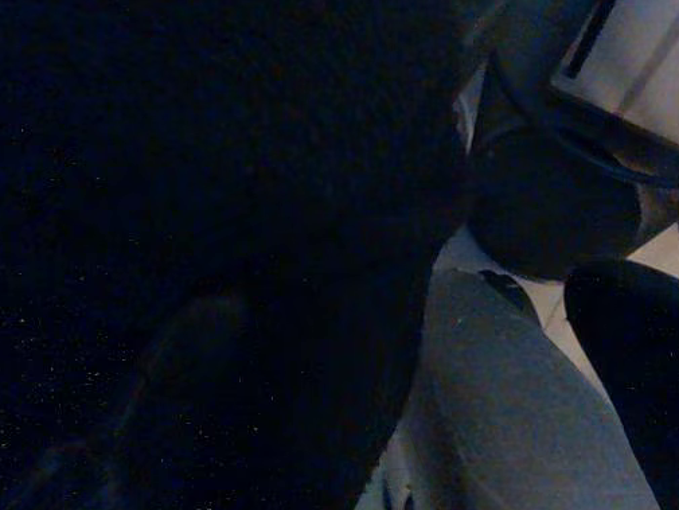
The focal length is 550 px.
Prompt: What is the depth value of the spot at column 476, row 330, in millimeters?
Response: 209 millimeters

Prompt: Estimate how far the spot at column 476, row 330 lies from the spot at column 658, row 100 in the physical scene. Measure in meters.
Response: 0.500 meters

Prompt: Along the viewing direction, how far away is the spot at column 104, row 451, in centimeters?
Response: 6.5 centimeters

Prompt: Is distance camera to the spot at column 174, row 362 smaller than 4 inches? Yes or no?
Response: yes

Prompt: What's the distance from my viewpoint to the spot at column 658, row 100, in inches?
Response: 22.1 inches

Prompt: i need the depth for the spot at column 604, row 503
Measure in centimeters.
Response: 13.2 centimeters

